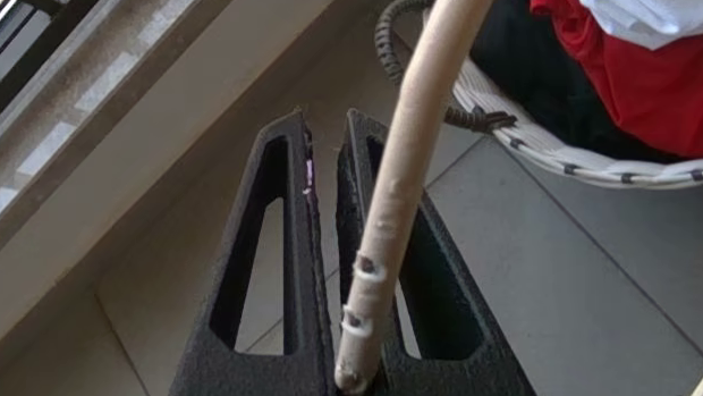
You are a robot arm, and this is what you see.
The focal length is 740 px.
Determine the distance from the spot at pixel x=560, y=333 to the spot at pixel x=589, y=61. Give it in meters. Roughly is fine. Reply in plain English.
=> The vector from the spot at pixel x=560, y=333 to the spot at pixel x=589, y=61 has a length of 0.38 m.
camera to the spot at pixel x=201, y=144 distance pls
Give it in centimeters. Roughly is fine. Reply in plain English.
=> The depth of the spot at pixel x=201, y=144 is 102 cm.
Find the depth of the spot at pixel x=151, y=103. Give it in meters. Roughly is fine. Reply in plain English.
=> The spot at pixel x=151, y=103 has a depth from the camera of 0.88 m.
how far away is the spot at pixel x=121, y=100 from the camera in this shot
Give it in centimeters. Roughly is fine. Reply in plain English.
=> The distance between the lens and the spot at pixel x=121, y=100 is 84 cm.
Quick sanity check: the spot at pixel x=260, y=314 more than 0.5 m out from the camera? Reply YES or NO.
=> YES
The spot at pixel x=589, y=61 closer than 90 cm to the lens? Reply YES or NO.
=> YES
